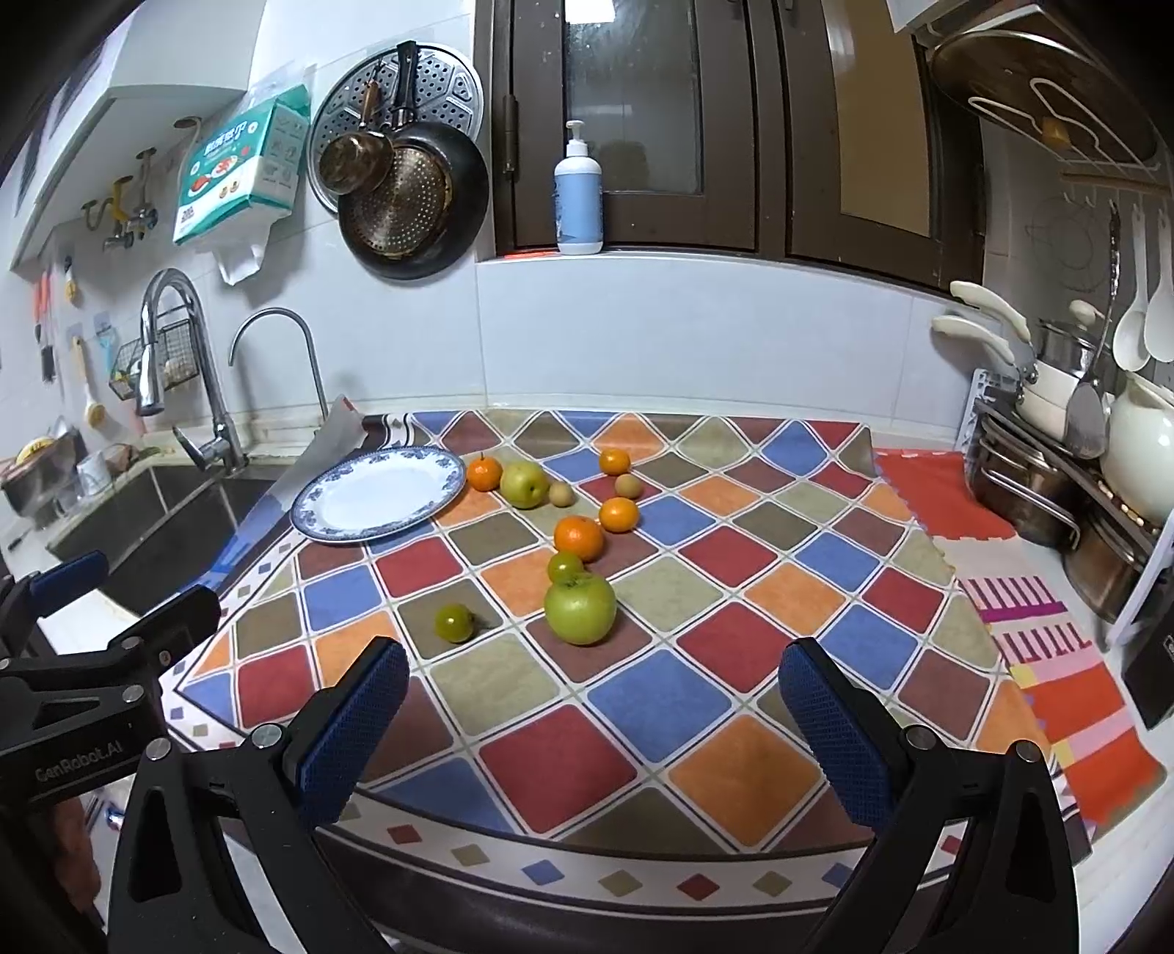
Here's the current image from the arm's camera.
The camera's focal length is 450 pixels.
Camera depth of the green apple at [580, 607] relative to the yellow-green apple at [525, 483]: closer.
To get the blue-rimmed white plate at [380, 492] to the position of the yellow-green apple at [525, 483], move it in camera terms 188 mm to the right, 6 mm up and 54 mm back.
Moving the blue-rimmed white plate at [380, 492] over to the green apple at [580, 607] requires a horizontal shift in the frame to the right.
